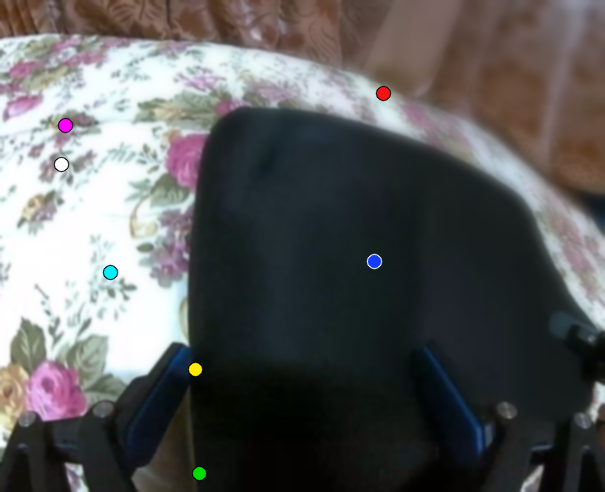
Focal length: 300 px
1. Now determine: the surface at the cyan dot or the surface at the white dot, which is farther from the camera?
the surface at the white dot
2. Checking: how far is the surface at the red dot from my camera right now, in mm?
423 millimetres
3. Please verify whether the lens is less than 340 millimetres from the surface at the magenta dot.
yes
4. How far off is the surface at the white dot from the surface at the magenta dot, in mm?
56 millimetres
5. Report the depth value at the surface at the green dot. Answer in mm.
79 millimetres
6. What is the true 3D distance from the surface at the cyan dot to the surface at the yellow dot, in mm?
75 millimetres
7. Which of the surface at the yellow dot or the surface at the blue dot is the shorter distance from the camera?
the surface at the yellow dot
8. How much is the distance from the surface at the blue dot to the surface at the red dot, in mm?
394 millimetres
